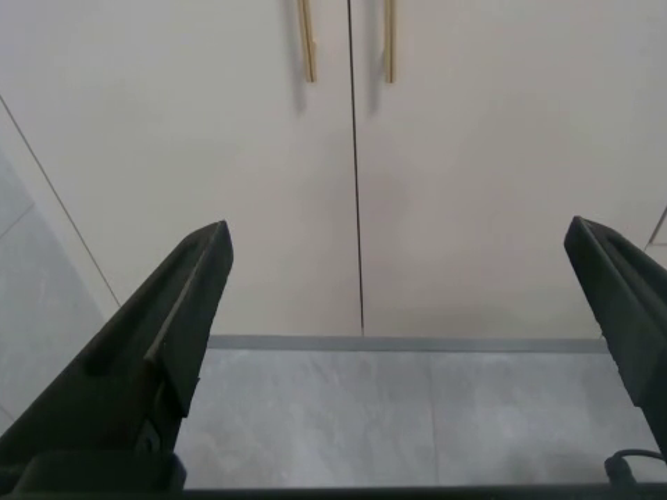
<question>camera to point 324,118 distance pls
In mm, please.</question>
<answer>518 mm</answer>
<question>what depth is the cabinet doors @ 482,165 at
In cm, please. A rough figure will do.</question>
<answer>54 cm</answer>
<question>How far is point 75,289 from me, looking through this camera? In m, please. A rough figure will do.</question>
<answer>0.71 m</answer>
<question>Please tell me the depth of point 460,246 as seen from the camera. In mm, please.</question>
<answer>622 mm</answer>
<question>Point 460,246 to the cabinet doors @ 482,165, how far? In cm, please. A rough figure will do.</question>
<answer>13 cm</answer>
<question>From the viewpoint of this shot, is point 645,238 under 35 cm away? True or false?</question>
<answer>false</answer>
